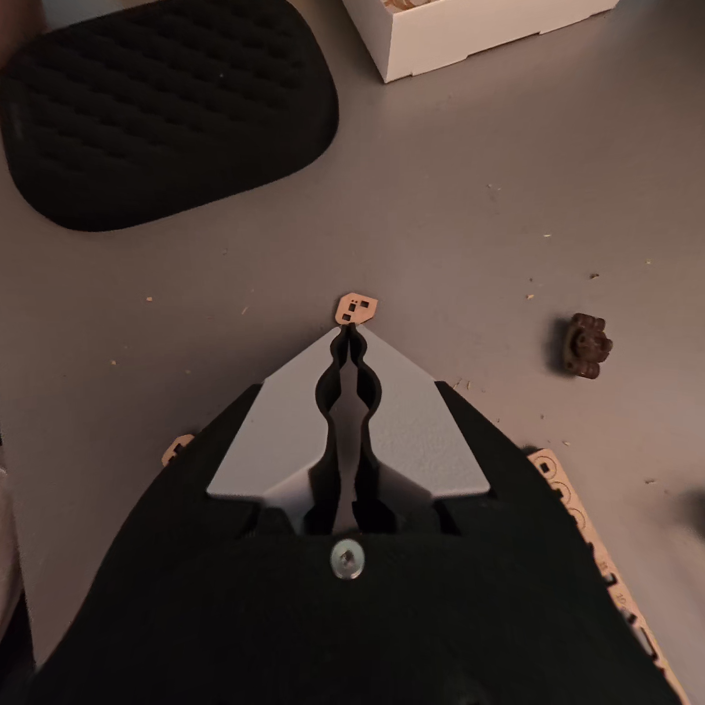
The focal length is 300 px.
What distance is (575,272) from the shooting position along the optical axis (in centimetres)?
16.3

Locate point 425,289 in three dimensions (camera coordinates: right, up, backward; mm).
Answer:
(40, 34, -162)

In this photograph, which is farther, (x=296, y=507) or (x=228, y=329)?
(x=228, y=329)

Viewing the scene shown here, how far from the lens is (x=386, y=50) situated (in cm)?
17.0

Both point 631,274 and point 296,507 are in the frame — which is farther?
point 631,274

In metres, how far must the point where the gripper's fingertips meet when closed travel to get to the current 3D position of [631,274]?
0.159

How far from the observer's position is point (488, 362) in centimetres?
15.4

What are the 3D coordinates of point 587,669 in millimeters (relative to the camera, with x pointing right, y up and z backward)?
(31, -42, -39)

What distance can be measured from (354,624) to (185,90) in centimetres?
23.9

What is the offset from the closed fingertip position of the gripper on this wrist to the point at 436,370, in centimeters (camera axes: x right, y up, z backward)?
(4.5, -2.3, 0.0)

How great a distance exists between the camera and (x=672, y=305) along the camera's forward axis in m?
0.160

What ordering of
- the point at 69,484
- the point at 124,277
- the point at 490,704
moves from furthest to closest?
1. the point at 124,277
2. the point at 69,484
3. the point at 490,704

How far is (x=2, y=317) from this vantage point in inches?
6.17

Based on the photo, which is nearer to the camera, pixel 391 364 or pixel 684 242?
pixel 391 364

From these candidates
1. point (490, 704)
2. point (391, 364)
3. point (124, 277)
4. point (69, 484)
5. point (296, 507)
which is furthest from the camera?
point (124, 277)

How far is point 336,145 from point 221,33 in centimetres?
8.8

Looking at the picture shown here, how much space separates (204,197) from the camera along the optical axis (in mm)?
167

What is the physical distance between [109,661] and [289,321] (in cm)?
13.2

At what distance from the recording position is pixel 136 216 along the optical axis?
0.163 m

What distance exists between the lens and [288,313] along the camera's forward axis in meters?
0.159

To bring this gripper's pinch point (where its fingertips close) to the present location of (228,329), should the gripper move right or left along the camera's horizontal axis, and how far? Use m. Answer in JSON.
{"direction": "left", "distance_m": 0.064}

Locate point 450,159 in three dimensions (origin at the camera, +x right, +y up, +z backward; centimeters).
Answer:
(5.9, 11.6, -17.7)

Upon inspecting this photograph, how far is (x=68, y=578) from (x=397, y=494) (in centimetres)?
16.7

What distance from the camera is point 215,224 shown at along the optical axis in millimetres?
168

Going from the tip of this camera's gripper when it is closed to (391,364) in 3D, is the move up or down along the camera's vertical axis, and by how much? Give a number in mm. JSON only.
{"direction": "down", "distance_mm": 17}

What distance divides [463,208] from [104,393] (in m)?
0.217
